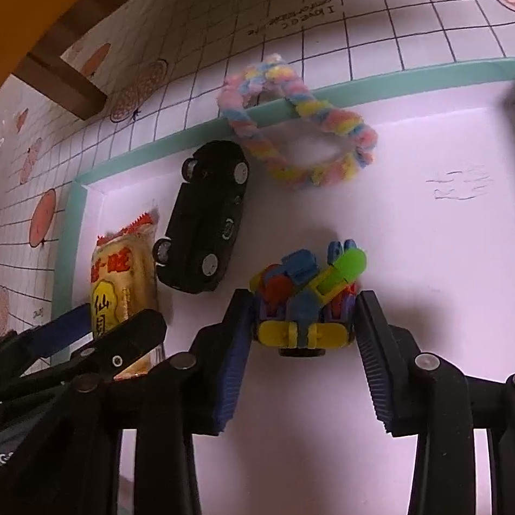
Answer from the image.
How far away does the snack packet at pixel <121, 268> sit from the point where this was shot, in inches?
Roughly 6.2 inches.
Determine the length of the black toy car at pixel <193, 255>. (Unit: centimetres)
I'd put the black toy car at pixel <193, 255> at 7.2 centimetres.
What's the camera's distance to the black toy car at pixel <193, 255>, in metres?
0.137 metres from the camera.
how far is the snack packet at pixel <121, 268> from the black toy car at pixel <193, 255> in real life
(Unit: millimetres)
Around 56 millimetres.
